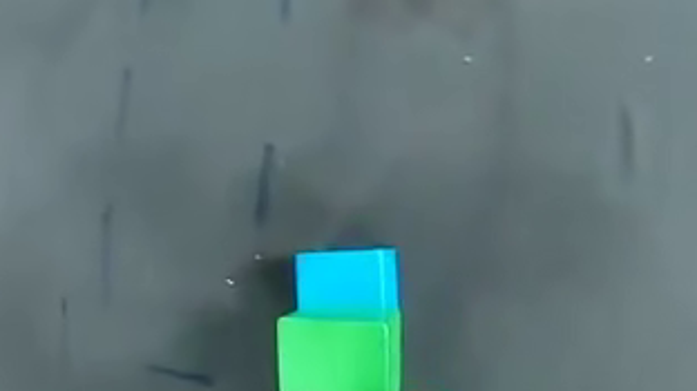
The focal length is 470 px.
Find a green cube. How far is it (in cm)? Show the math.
Pixel: (336, 363)
Opposite edges: (280, 370), (398, 367)
Span in the image = √((398 - 280)² + (370 - 367)²) = 118 px
Physical span ≈ 3.2 cm
Depth = focal length × physical span / span in the image = 470 × 3.2 / 118 = 12.7 cm
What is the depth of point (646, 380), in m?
0.17
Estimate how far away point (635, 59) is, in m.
0.17
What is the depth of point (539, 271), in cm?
17.2
